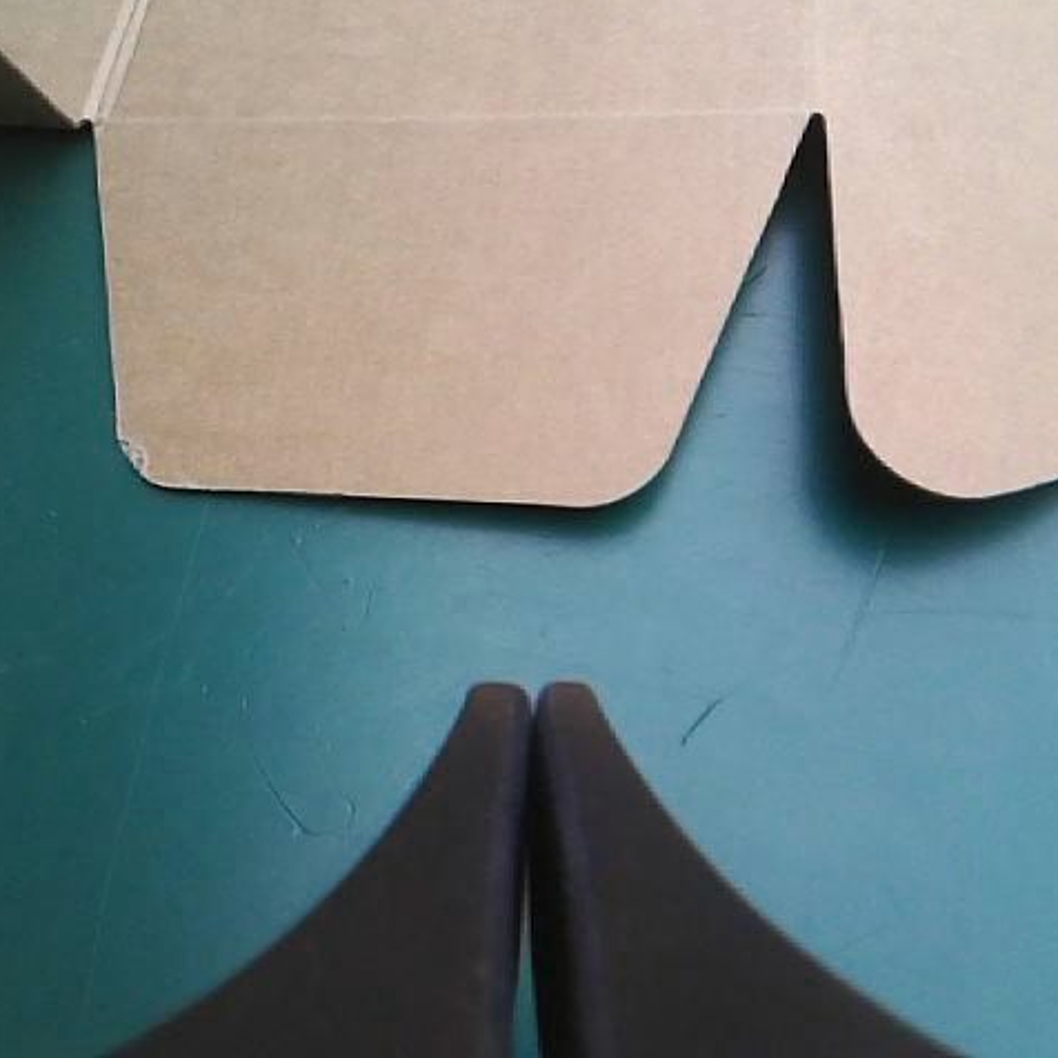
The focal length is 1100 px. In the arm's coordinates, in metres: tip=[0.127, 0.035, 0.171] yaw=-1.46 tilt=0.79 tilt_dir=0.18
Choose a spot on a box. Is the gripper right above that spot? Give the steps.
Box: at (412, 303)
Spot straight below the gripper: (550, 851)
Gap right in the picture ≈ -0.033 m
Gap up in the picture ≈ 0.121 m
Picture right, in the arm's axes = (cos(yaw), sin(yaw)) = (cos(-1.46), sin(-1.46)) = (0.111, -0.994)
Picture up, in the arm's axes = (-sin(yaw), cos(yaw)) = (0.994, 0.111)
Move = gap right × picture right + gap up × picture up = -0.033 × (0.111, -0.994) + 0.121 × (0.994, 0.111) = (0.117, 0.046) m
New position = tip + move = (0.127, 0.035) + (0.117, 0.046) = (0.244, 0.081) m
Distance to move = √(0.117² + 0.046²) = 0.126 m
Lined up (within 0.02 m)? 0.126 ≥ 0.02, so no
